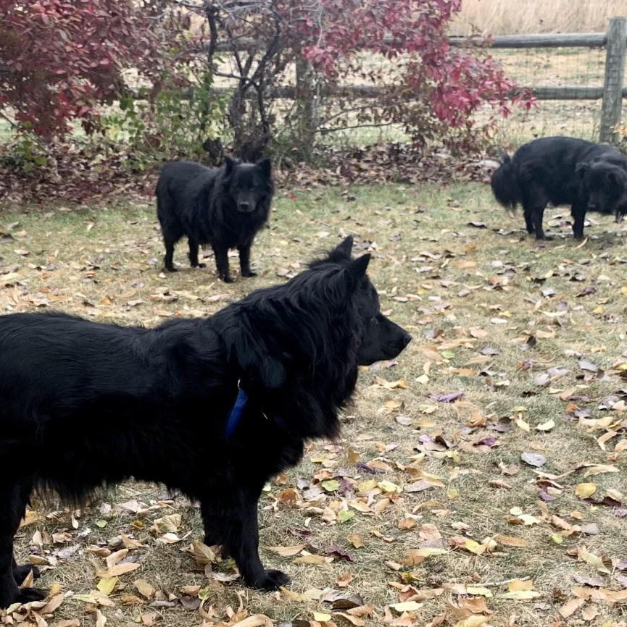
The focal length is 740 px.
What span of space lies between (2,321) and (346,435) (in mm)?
2151

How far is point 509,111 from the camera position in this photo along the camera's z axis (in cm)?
1013

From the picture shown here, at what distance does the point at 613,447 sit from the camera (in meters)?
3.99

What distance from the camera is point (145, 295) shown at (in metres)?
6.49

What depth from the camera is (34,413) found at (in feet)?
8.35

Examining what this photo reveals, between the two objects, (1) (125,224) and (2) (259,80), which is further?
(2) (259,80)

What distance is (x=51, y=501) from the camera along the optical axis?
2904 mm

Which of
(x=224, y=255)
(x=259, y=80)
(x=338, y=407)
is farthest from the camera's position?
(x=259, y=80)

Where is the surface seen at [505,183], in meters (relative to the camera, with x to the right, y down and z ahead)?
(2.08, -1.41, 8.03)

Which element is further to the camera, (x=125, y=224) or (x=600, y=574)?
(x=125, y=224)

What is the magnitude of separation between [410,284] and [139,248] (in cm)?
307

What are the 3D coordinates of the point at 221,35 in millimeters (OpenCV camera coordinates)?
(-1315, -3968, 10517)

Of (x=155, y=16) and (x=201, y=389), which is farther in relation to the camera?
(x=155, y=16)

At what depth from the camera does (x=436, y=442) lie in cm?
414

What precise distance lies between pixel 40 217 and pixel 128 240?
1473 mm

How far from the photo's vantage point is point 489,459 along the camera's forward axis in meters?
3.95

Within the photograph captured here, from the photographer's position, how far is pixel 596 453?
12.9ft

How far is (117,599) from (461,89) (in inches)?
331

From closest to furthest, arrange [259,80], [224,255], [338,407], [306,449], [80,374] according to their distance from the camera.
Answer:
[80,374]
[338,407]
[306,449]
[224,255]
[259,80]

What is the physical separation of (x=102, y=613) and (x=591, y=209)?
20.6 ft

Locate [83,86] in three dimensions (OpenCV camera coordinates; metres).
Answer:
(-2.63, -2.60, 8.40)

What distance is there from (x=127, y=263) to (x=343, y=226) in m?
2.54

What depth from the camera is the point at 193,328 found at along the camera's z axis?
2910 mm
